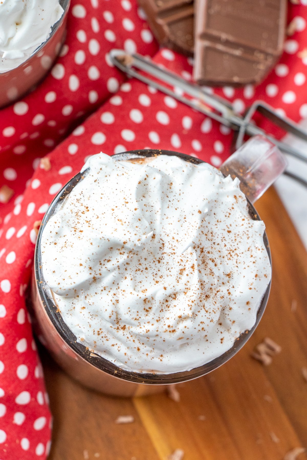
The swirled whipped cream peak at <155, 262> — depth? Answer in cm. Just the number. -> 21.3
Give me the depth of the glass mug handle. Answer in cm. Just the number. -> 24.5
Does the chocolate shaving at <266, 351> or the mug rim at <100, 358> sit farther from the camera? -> chocolate shaving
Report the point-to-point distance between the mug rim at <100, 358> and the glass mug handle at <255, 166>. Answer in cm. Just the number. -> 9.2
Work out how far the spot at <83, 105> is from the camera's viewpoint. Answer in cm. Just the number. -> 27.7
